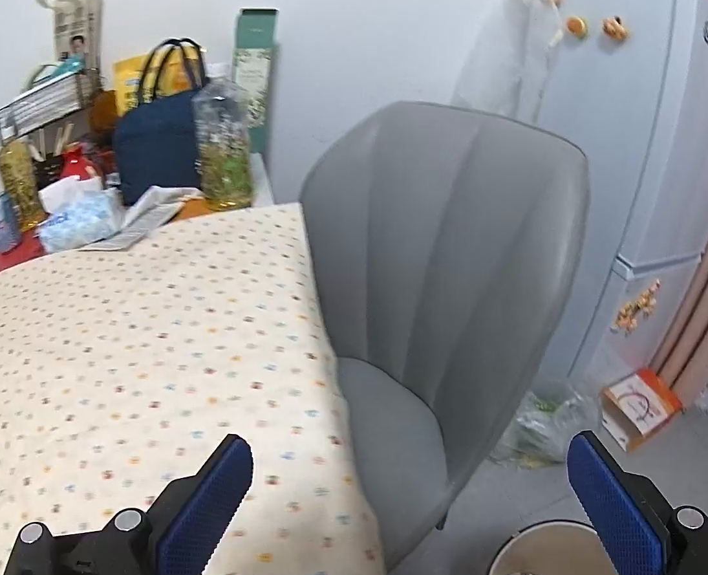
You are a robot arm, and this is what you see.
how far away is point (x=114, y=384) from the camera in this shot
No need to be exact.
about 12 inches
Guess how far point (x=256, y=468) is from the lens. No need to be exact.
about 10 inches
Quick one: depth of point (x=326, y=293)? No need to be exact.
about 28 inches
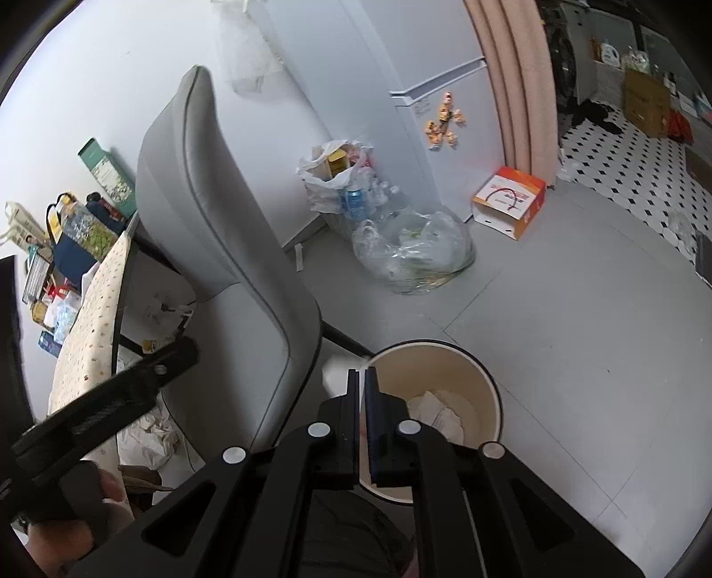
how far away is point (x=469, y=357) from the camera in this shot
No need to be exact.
about 14 inches
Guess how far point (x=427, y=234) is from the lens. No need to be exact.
about 29 inches
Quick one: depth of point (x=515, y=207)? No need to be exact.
about 31 inches
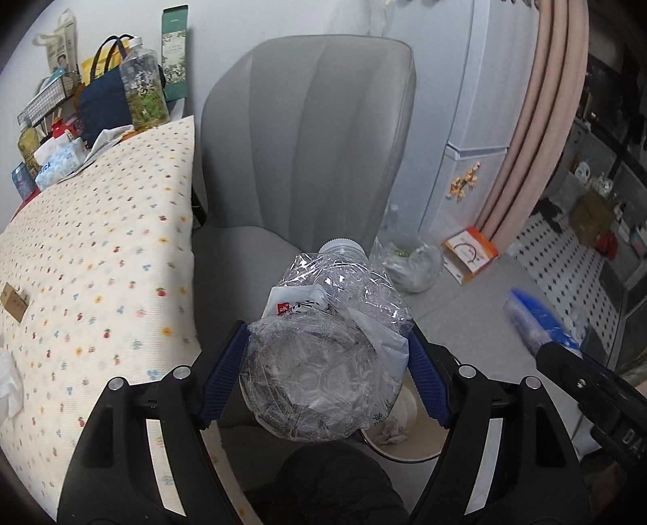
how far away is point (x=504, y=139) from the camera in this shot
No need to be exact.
about 29 inches
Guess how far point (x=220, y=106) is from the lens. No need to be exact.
about 17 inches
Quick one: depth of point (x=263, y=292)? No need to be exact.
about 19 inches
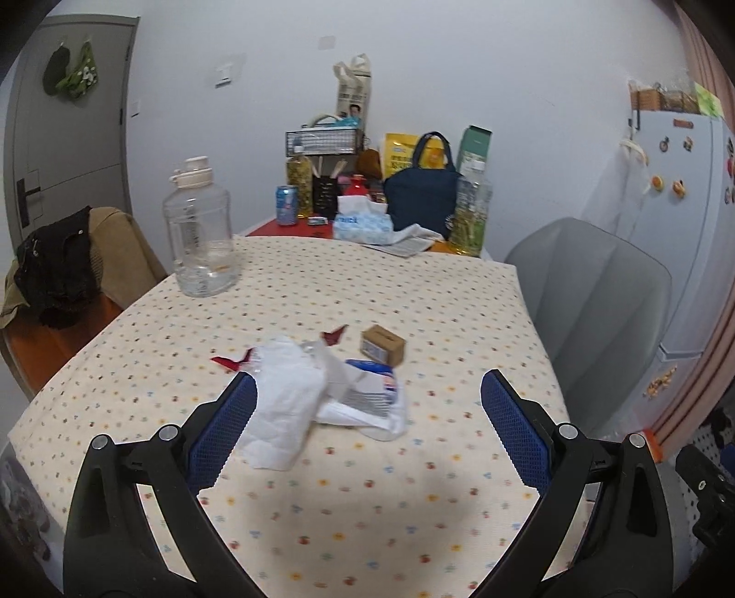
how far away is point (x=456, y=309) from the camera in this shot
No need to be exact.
about 17 inches
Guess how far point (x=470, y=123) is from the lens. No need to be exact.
about 33 inches
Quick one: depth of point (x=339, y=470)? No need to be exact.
about 8 inches
